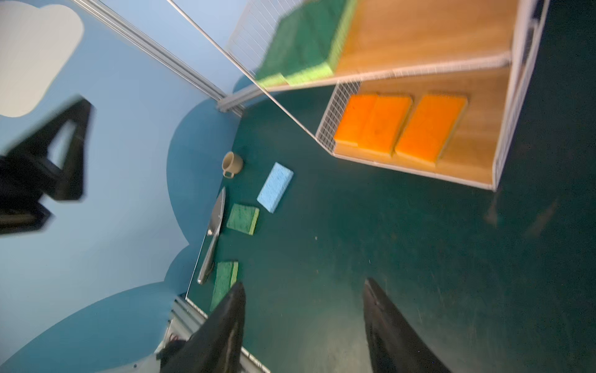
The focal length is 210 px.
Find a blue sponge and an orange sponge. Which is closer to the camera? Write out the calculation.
Blue sponge: at (280, 175), depth ≈ 60.4 cm
Orange sponge: at (439, 109), depth ≈ 36.8 cm
Comparison: 36.8 < 60.4
Closer: orange sponge
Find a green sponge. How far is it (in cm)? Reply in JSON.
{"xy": [245, 214], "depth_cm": 64.1}
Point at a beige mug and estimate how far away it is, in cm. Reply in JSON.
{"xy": [232, 163], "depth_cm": 73.1}
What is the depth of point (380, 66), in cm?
20.6
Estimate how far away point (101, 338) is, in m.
0.614
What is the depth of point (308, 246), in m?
0.478
